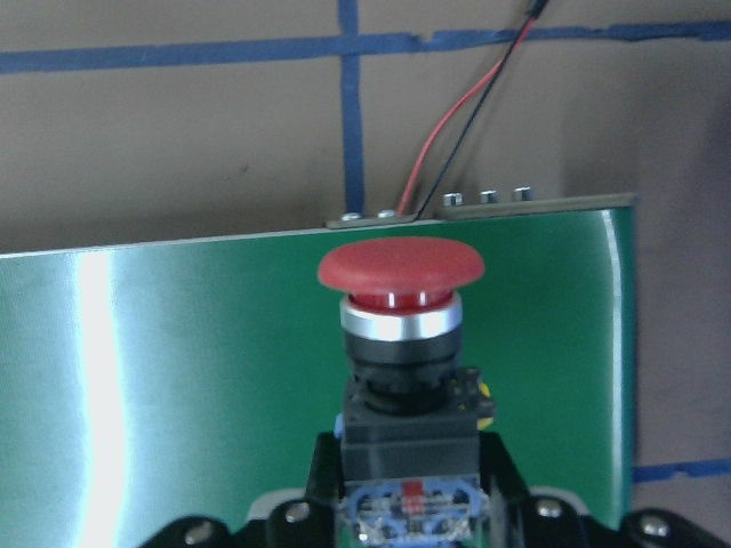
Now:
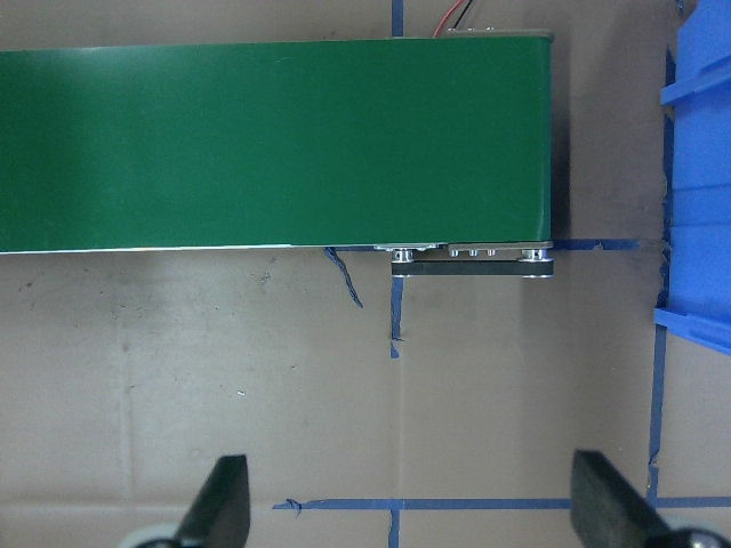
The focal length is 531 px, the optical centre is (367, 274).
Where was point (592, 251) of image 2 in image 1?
[673, 478]
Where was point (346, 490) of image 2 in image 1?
out of view
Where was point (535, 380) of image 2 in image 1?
out of view
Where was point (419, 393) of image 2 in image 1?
out of view
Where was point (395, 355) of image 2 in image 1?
out of view
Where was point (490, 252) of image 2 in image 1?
out of view
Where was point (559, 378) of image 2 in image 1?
out of view
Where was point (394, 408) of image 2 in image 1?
out of view
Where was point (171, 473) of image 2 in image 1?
out of view
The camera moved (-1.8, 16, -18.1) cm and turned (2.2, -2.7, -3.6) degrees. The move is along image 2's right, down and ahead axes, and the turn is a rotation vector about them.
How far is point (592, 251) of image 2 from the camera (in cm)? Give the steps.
In image 1: (673, 478)
Lens distortion: small
With the camera's turn undone = (673, 478) rotated by (-2.2, 2.7, 3.6) degrees = (698, 529)
Parallax in y = 529 - 251 = 278 px
Pixels from centre = 529 - 274 = 255 px
Depth = (focal length * move down - pixels from centre * move ahead) / parallax = (531 * 16 - 255 * (-18.1)) / 278 = (8496 - (-4615.5)) / 278 = 13111.5 / 278 = 47.2 cm
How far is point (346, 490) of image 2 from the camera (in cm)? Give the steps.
In image 1: out of view, so can't triangulate
Estimated depth: about 48.9 cm
